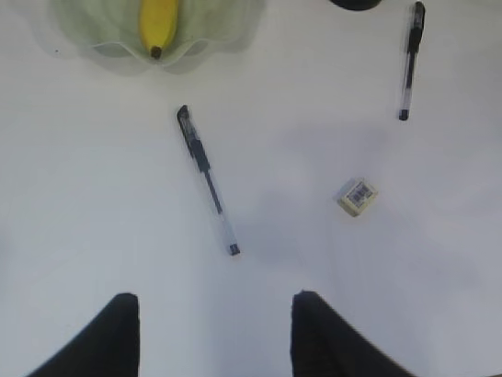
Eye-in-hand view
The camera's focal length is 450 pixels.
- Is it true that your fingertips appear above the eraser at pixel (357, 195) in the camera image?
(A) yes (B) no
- (B) no
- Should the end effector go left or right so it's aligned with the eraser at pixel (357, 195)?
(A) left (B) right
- (B) right
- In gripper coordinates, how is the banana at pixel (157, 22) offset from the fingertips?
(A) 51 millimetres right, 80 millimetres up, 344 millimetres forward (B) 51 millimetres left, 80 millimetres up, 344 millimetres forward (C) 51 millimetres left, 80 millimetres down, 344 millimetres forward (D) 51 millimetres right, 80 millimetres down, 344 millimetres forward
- (B) 51 millimetres left, 80 millimetres up, 344 millimetres forward
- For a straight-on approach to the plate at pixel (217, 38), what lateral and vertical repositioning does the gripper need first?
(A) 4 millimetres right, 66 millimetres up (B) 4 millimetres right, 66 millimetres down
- (A) 4 millimetres right, 66 millimetres up
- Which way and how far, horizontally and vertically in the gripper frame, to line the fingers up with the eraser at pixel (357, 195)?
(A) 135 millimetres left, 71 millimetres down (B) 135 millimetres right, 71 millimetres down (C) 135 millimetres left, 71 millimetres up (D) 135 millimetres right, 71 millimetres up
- (B) 135 millimetres right, 71 millimetres down
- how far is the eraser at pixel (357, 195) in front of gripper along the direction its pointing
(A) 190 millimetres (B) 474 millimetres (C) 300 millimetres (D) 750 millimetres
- (C) 300 millimetres
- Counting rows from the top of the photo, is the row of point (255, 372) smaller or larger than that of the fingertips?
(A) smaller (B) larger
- (B) larger
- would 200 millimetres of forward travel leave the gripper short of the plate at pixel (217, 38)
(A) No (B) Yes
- (B) Yes
